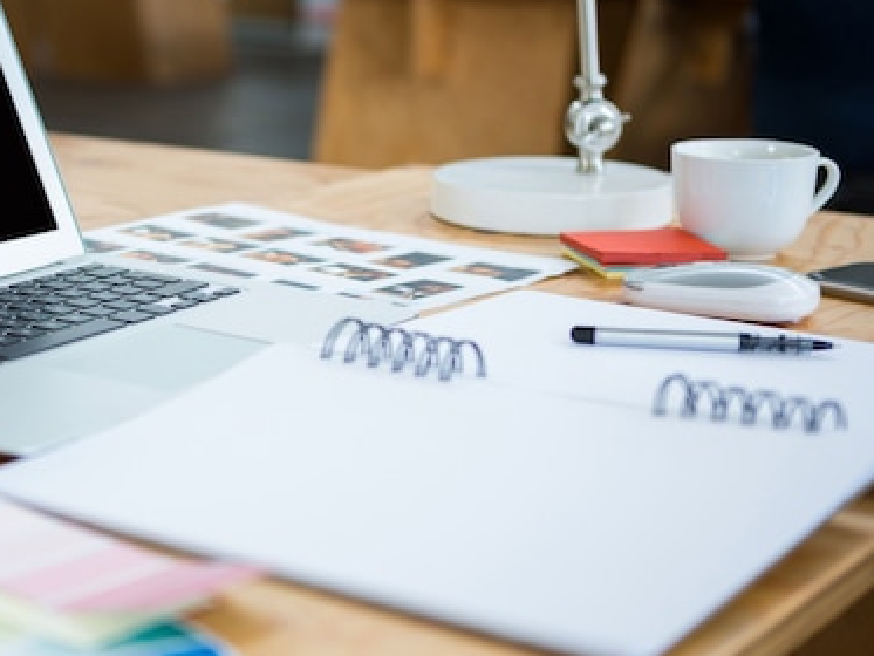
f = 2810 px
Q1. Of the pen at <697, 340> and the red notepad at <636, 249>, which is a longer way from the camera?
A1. red notepad

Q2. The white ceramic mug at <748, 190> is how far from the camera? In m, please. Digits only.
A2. 1.706

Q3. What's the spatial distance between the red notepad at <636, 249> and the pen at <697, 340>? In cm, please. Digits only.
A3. 23.4

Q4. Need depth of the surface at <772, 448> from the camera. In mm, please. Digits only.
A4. 1285

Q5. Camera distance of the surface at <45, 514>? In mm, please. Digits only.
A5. 1238

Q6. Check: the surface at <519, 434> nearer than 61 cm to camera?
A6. no

